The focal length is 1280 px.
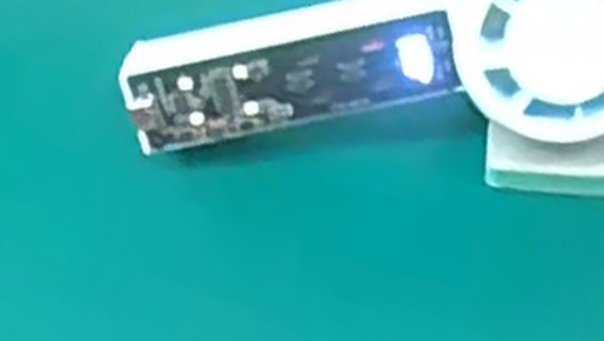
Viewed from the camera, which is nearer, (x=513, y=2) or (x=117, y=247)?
(x=513, y=2)

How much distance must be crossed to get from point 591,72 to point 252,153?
112mm

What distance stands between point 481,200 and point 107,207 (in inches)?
4.45

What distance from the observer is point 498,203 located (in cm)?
37.2

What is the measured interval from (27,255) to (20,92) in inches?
2.06

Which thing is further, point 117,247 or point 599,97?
point 117,247

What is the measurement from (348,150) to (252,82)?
0.045m

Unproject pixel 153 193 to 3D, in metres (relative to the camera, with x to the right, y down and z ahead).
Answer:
(-0.045, 0.007, 0.392)

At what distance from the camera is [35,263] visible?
389 millimetres

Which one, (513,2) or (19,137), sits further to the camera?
(19,137)

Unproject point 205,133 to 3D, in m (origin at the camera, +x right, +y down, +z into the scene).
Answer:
(-0.027, -0.010, 0.369)

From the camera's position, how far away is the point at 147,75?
362 mm

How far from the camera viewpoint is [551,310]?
14.17 inches

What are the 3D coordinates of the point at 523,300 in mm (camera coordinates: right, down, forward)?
(63, 37, 362)

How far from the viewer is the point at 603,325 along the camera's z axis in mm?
356

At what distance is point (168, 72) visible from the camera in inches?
14.25

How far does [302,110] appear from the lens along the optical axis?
364 millimetres

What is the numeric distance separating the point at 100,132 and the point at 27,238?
0.128 ft

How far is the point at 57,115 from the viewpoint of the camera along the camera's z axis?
0.402 metres

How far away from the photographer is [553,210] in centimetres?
36.9
